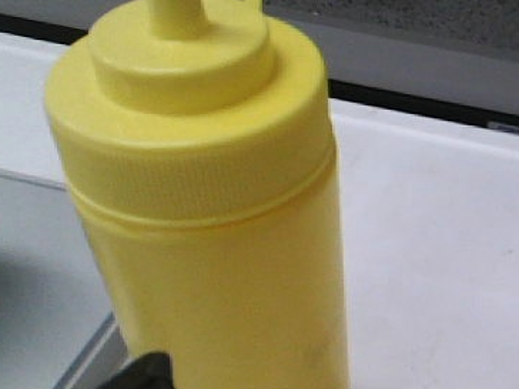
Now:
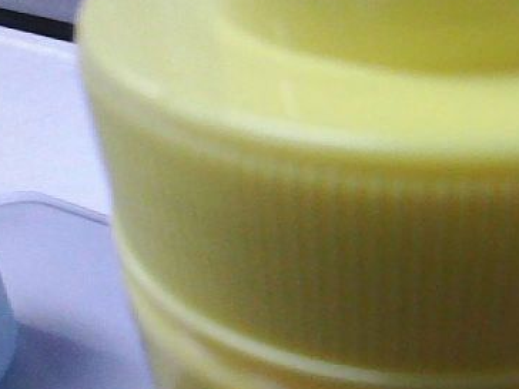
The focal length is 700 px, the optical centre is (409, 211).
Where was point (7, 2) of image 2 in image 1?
out of view
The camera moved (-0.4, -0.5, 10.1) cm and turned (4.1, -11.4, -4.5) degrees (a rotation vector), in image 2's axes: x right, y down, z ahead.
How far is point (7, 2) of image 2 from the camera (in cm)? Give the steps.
Same point in image 1: out of view, so can't triangulate
Depth ≈ 49.6 cm
